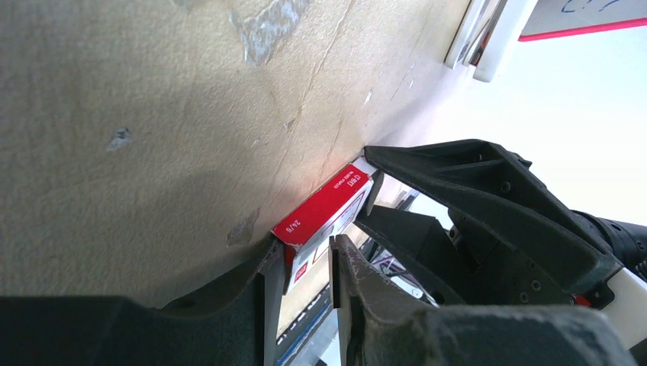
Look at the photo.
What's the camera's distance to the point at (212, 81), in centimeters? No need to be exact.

around 7 centimeters

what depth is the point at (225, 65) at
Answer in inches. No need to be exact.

around 3 inches

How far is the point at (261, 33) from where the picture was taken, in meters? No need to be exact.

around 0.07 meters

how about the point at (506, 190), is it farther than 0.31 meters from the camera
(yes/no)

no

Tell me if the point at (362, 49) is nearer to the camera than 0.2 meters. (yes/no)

yes

